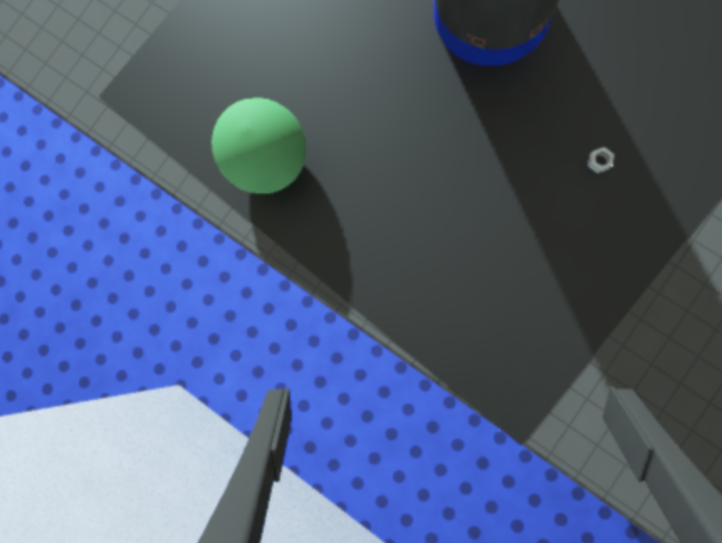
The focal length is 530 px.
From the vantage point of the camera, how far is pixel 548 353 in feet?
0.800

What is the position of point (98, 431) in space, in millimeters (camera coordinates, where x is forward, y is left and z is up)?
(731, 360, -219)

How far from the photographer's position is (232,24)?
0.284 metres

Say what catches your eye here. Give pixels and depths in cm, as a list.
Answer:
- nut (603, 153): 25.1 cm
- ball (259, 145): 23.0 cm

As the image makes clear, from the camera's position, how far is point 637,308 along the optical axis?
24.3cm

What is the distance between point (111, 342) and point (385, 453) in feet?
1.989

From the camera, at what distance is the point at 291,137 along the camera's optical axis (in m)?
0.237

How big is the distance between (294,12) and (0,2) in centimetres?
16.6

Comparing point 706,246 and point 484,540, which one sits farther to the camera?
point 484,540

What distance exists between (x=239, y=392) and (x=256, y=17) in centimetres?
88.7

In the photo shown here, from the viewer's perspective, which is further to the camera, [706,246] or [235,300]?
[235,300]

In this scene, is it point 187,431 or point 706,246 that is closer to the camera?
point 706,246

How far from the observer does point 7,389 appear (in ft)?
3.676

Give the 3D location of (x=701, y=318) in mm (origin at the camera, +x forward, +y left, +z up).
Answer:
(239, -156, -22)

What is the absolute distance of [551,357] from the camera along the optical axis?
24.3 centimetres

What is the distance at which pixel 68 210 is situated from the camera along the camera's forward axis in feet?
3.800

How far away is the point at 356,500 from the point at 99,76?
913 millimetres

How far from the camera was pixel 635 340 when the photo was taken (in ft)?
0.790
